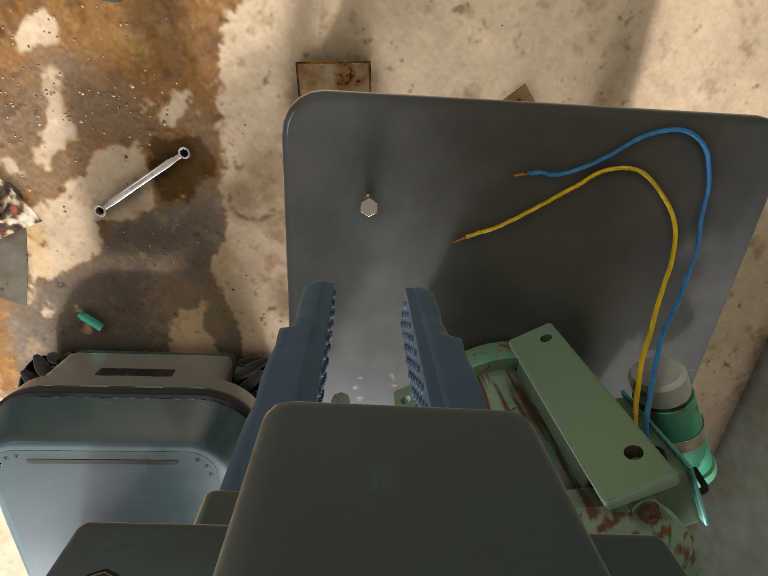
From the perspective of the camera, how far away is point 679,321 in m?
0.421

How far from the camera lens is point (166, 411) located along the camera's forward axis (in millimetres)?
740

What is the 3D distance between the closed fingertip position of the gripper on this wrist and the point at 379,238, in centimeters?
21.2

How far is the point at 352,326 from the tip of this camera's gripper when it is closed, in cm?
24.3

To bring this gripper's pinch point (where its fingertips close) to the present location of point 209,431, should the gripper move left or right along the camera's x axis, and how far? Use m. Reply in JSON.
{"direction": "left", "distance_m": 0.291}

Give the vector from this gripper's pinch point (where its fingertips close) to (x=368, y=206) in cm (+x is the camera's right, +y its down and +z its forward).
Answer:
(-0.6, -6.9, 16.1)

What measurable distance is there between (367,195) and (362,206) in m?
0.028

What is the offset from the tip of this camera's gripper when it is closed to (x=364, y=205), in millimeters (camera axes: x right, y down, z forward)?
(-9, -69, 160)

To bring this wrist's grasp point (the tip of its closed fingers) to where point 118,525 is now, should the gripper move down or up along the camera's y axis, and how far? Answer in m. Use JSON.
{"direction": "down", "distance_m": 0.025}

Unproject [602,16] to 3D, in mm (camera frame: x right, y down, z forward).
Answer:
(363, -451, 716)

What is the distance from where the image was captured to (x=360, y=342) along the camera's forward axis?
1.363ft

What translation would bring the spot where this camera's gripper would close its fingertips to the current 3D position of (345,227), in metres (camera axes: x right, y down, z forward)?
(-0.027, -0.058, 0.201)

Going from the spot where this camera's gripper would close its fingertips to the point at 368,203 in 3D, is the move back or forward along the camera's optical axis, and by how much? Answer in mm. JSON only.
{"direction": "forward", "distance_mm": 160}

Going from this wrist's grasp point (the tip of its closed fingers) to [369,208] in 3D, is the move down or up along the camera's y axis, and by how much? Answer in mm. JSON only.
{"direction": "up", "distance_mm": 67}

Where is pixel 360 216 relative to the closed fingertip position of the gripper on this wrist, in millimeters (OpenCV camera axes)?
(-14, -67, 198)

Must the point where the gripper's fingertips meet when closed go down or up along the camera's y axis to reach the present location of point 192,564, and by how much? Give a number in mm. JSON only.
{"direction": "down", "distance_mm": 27}

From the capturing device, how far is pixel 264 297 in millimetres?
893

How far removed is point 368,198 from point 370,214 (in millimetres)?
12

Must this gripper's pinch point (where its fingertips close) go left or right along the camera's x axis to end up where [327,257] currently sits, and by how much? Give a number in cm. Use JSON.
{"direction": "left", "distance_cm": 4.4}
